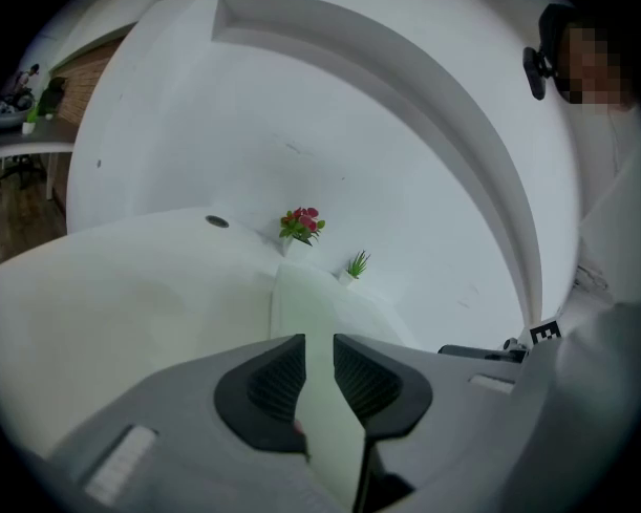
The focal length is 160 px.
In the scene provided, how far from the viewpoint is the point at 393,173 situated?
0.467m

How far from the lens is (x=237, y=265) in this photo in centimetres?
31.4

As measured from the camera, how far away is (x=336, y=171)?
457 millimetres

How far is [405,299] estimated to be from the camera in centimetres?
62.4

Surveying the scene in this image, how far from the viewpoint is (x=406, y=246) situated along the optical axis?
548 millimetres

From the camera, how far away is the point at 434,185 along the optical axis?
0.484 metres

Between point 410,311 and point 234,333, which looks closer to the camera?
point 234,333

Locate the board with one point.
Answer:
(305, 307)

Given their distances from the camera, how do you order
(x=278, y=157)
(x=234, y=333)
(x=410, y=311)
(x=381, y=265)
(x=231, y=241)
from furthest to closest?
(x=410, y=311)
(x=381, y=265)
(x=278, y=157)
(x=231, y=241)
(x=234, y=333)

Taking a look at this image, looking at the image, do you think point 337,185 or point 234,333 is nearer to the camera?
point 234,333

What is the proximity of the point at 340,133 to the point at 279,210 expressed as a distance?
310mm

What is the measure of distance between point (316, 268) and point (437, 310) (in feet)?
2.163

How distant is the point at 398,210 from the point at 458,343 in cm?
106.5

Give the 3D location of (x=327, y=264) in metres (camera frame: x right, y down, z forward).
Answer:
(0.025, 0.029, 0.547)

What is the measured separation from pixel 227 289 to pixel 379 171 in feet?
1.739

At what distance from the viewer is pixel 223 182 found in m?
0.439

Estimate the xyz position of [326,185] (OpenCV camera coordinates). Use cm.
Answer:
(1.9, -22.2, 46.8)

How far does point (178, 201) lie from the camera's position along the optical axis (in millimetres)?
440
